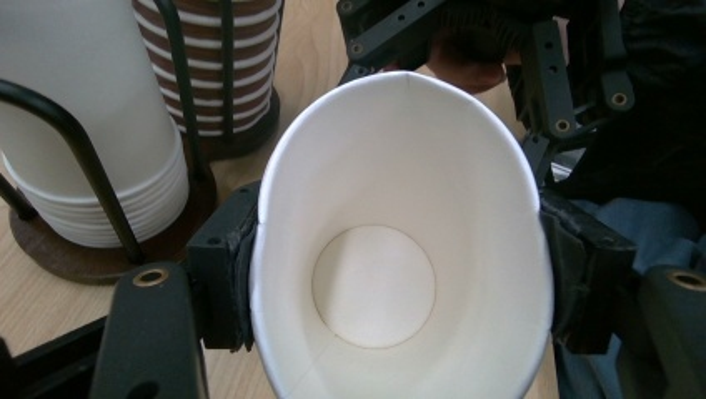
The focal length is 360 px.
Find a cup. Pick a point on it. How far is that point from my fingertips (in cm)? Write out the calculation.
Where the fingertips would meet: pixel (383, 223), depth ≈ 11.4 cm
Cup: pixel (375, 291), depth ≈ 13.2 cm
Ahead = object depth - fingertip depth = 13.2 - 11.4 = 1.8 cm
Right of the fingertips ≈ -0.1 cm
Down from the fingertips ≈ 2.6 cm
Total distance = √(ahead² + right² + down²) = √(1.8² + (-0.1)² + 2.6²) = 3.2 cm
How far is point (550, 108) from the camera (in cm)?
13.5
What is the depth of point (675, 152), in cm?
29.6
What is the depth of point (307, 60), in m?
0.358
